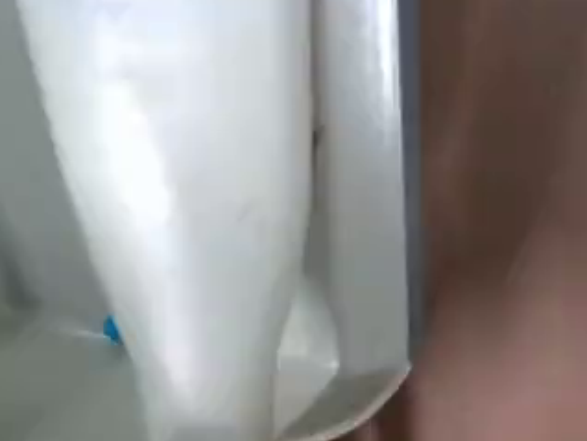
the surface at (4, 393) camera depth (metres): 0.178
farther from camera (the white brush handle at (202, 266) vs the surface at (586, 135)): surface at (586, 135)
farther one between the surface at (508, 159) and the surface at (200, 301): surface at (508, 159)
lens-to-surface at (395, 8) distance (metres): 0.159
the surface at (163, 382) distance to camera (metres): 0.126
